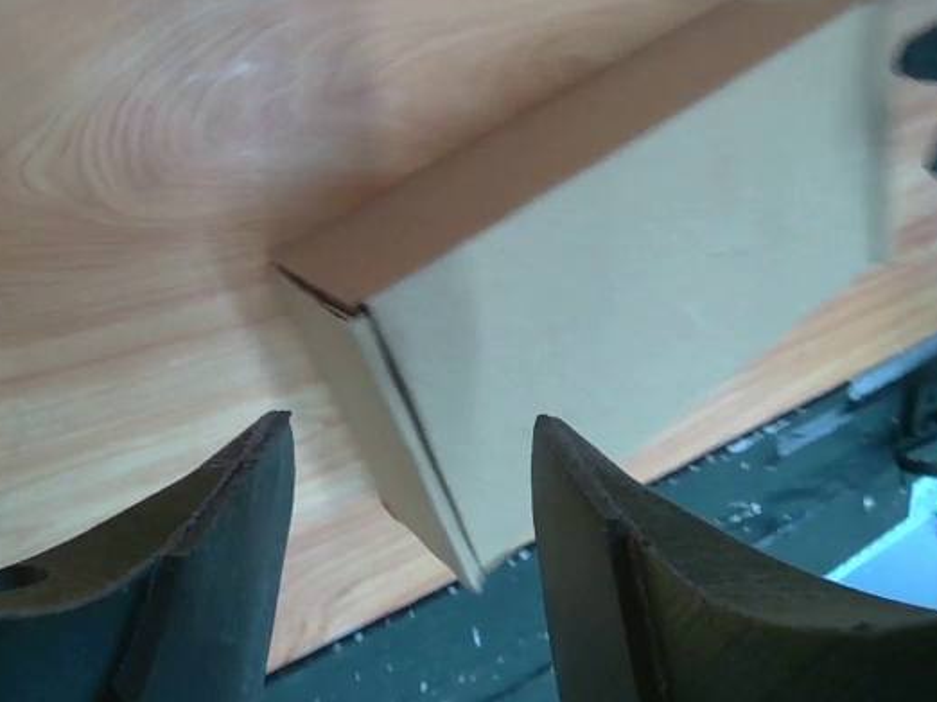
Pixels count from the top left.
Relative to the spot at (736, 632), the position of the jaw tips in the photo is higher.
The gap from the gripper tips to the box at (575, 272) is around 0.067 m.
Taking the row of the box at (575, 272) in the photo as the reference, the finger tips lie below it.
